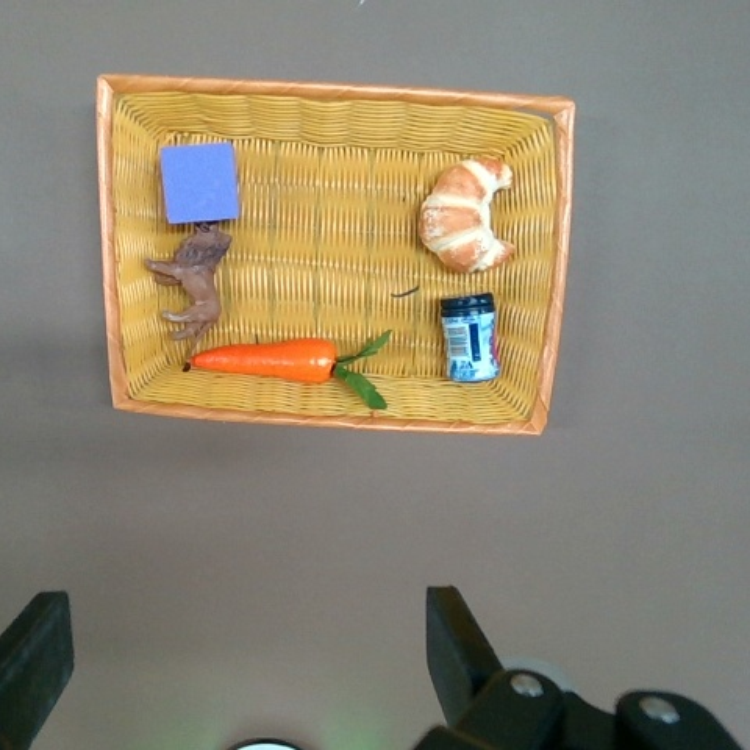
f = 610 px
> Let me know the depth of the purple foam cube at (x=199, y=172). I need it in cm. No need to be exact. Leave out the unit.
50
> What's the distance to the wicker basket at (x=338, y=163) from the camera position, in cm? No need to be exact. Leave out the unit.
55
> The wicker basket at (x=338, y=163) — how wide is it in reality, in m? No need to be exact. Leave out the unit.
0.40
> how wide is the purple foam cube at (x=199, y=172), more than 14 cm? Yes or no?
No
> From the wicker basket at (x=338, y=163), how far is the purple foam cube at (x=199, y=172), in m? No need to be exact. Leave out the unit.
0.13
